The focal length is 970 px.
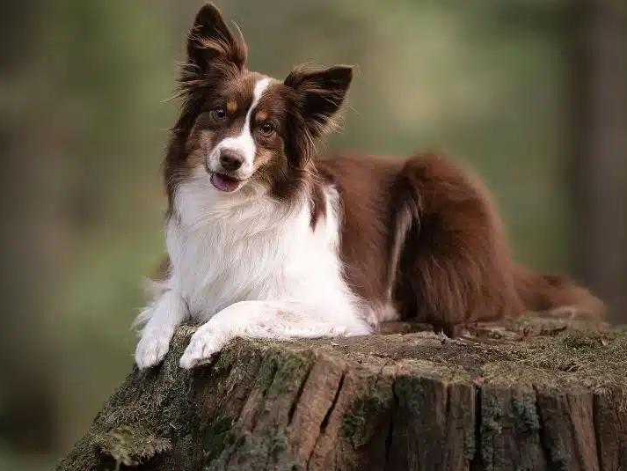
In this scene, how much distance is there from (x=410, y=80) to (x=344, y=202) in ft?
37.6

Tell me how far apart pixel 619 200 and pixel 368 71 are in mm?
6187

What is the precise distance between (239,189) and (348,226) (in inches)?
30.8

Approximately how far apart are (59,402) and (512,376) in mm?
9223

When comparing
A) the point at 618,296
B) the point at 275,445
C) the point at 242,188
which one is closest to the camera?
the point at 275,445

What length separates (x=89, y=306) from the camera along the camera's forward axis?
1482cm

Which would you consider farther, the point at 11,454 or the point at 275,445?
the point at 11,454

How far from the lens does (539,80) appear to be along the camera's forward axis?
1426 centimetres

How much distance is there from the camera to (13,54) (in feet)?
37.6

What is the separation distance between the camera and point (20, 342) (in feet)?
38.0

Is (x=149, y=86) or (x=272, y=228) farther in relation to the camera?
(x=149, y=86)

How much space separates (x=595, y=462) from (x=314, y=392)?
1.05 metres

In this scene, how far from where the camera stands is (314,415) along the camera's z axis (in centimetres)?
360

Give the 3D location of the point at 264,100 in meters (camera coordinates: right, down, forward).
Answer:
(-0.23, -0.63, 4.53)

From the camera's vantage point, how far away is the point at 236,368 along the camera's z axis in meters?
3.89

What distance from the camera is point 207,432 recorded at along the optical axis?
12.6ft

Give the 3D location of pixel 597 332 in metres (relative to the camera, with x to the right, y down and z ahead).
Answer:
(1.39, 0.47, 4.82)

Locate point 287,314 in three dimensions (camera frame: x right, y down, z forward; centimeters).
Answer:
(-12, 38, 460)

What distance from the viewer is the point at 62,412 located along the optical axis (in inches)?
471

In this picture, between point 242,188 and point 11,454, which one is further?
point 11,454

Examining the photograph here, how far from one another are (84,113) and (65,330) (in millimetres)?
3276

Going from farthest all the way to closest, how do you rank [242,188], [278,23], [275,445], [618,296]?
[278,23] > [618,296] > [242,188] > [275,445]

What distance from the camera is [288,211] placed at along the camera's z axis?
15.4 ft
